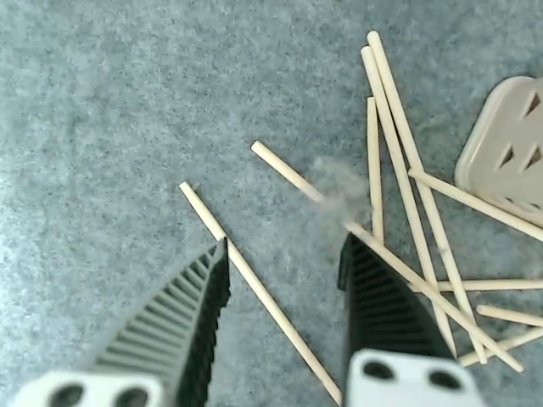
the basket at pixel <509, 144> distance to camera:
164 mm.
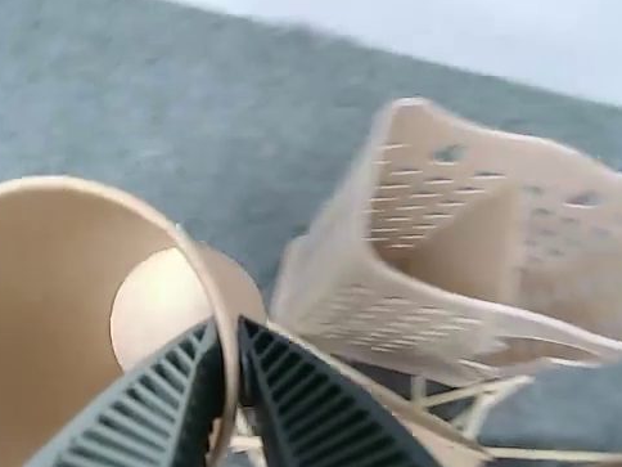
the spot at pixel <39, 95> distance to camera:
348 mm.
